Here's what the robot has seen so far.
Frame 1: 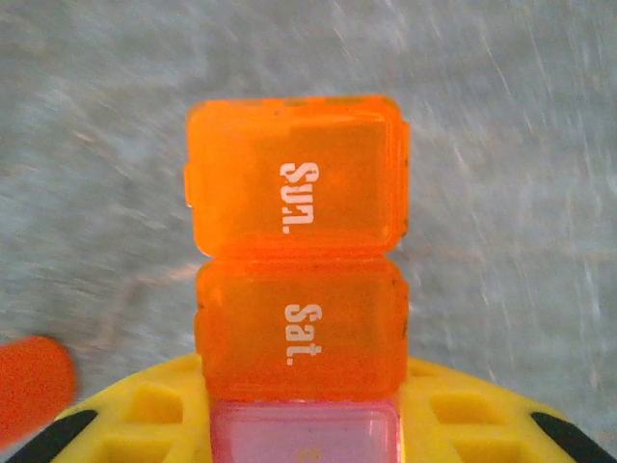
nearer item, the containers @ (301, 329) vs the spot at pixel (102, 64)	The containers @ (301, 329)
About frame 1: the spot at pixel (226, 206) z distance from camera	69 millimetres
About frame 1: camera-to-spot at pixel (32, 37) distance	235 millimetres
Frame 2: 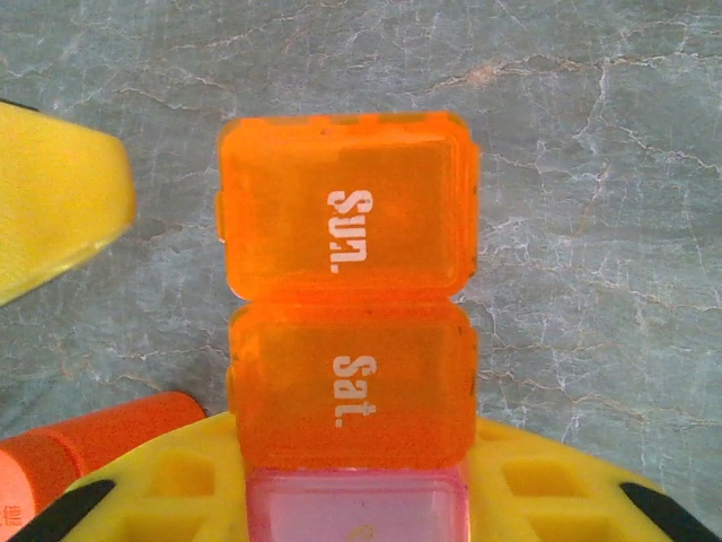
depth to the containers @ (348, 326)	69 millimetres
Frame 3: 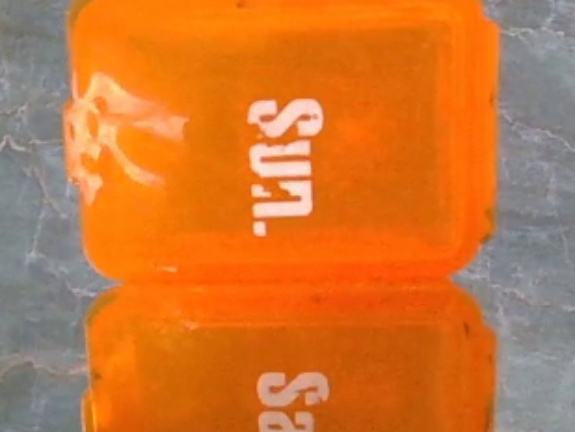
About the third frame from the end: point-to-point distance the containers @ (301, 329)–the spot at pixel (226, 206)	27 millimetres
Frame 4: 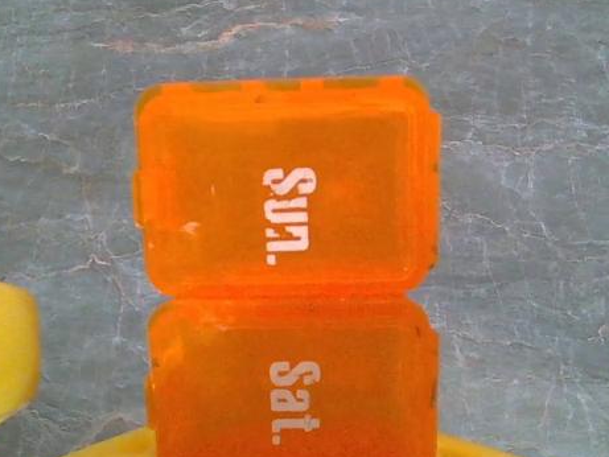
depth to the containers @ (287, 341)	68 millimetres
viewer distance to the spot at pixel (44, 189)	333 millimetres
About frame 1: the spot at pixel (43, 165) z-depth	232 millimetres
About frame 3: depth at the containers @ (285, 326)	69 millimetres
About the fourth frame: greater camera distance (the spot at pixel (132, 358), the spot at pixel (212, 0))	The spot at pixel (212, 0)
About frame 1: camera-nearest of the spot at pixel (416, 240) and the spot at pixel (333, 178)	The spot at pixel (333, 178)
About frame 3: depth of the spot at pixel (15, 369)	281 millimetres
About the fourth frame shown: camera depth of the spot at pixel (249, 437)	70 millimetres
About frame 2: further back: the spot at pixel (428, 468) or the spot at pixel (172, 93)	The spot at pixel (172, 93)
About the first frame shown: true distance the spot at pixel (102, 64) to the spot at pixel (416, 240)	209 millimetres
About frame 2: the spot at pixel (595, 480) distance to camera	63 millimetres
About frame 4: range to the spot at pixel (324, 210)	68 millimetres
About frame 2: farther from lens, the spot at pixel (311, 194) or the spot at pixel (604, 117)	The spot at pixel (604, 117)
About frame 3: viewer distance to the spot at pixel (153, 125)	69 millimetres
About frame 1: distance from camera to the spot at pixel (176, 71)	212 millimetres
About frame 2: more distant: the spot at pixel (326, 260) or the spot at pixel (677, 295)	The spot at pixel (677, 295)
